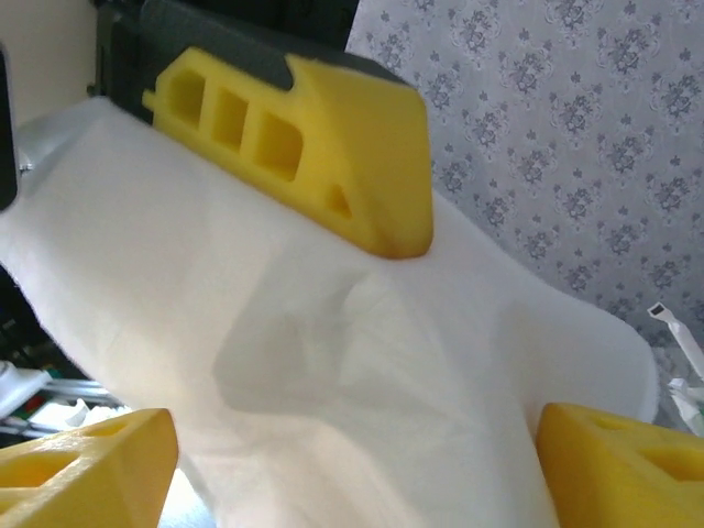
The paper near <343, 387> sits 3 in from the camera.
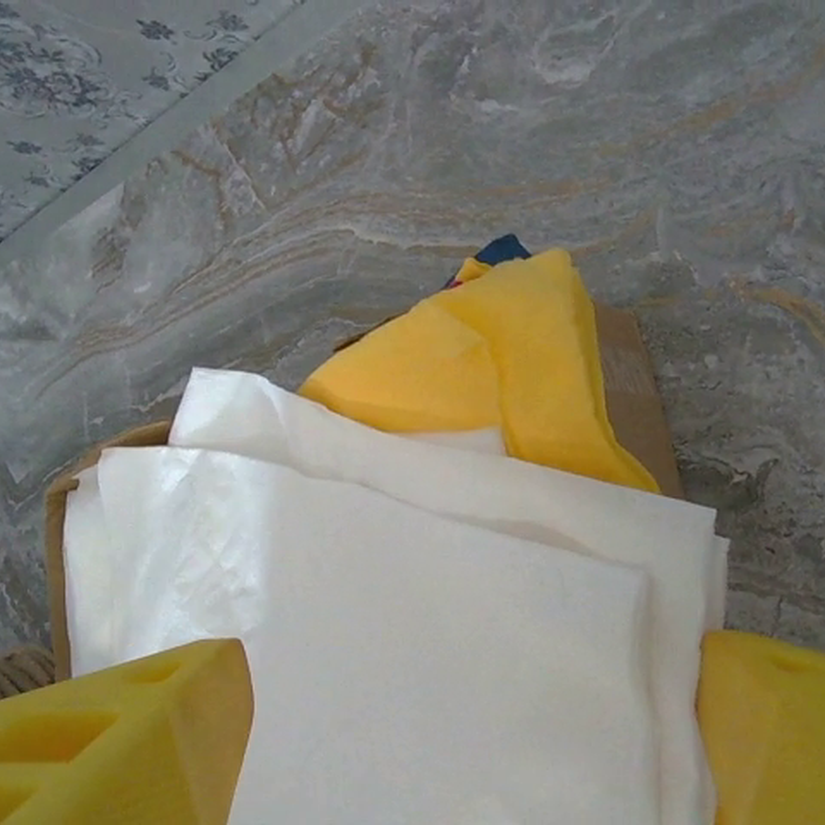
The brown cardboard carrier near <633, 404> sits 6 in from the camera.
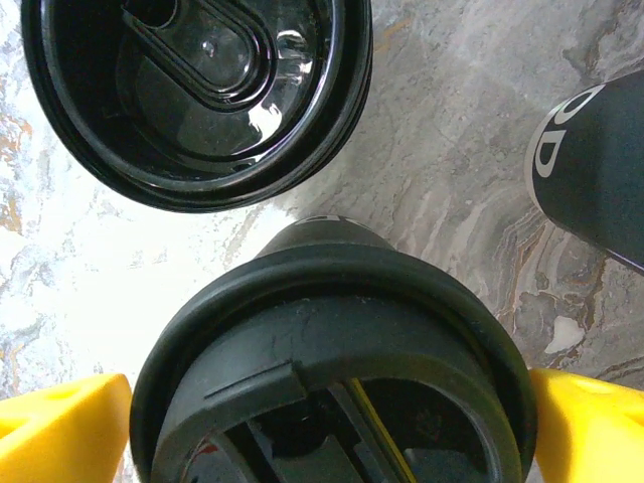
The black lid near <195, 105> sits 5 in from the camera.
